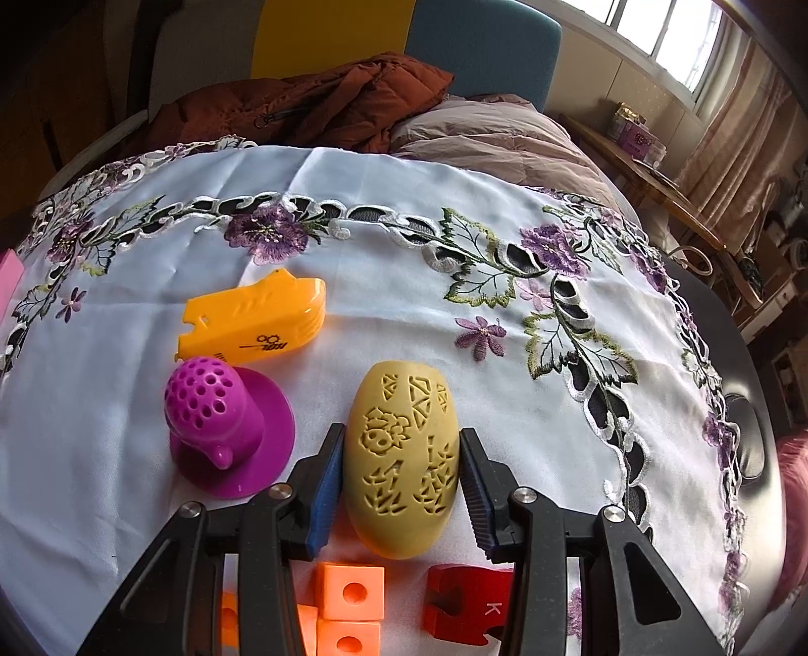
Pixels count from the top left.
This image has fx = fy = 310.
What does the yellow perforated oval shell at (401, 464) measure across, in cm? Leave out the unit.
4.0
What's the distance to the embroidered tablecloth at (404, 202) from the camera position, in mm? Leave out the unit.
213
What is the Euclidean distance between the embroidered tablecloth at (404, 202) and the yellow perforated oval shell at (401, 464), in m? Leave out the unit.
0.189
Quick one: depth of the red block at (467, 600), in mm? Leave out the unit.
82
